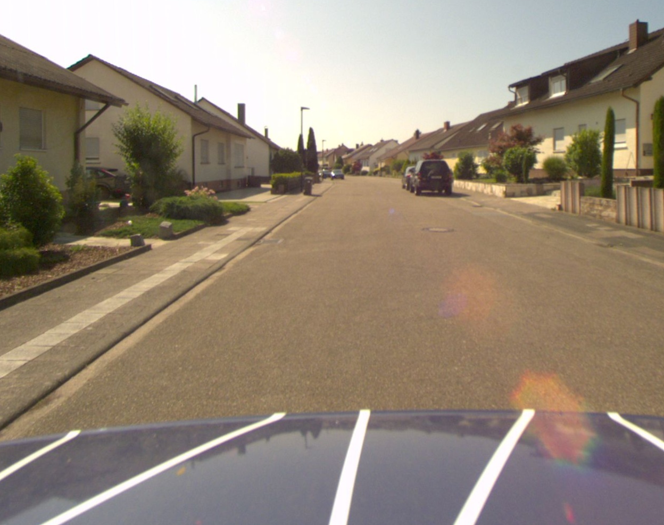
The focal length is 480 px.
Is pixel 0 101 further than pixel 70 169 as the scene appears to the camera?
No

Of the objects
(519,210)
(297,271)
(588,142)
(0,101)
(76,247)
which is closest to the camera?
(297,271)

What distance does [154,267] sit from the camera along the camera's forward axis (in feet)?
28.2

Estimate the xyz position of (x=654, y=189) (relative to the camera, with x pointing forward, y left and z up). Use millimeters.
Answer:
(9682, -6857, 1539)

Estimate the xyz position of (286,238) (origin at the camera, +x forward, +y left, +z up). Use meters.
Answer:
(11.52, 1.02, 0.62)

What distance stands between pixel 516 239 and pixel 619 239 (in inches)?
78.4

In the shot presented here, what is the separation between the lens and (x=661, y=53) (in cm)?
1941

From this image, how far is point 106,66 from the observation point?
79.4ft

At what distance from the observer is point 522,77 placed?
28.5m

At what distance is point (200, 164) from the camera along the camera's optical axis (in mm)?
26522

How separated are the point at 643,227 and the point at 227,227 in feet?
33.5

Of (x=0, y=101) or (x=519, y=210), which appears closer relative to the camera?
(x=0, y=101)

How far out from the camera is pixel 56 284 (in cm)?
693

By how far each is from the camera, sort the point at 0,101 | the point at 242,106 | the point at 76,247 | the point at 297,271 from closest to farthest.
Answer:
the point at 297,271, the point at 76,247, the point at 0,101, the point at 242,106

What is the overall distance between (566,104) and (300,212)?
17174mm

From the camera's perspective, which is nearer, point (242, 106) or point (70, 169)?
point (70, 169)

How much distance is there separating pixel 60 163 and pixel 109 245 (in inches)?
257

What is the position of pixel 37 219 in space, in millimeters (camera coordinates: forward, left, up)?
(7912, 4552, 733)

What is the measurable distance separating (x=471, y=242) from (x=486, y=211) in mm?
6256

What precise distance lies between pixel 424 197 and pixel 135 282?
17.0 metres

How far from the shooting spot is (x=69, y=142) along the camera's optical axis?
50.9 feet

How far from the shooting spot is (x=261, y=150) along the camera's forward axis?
46.7 meters

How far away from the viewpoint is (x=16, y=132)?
43.5 feet
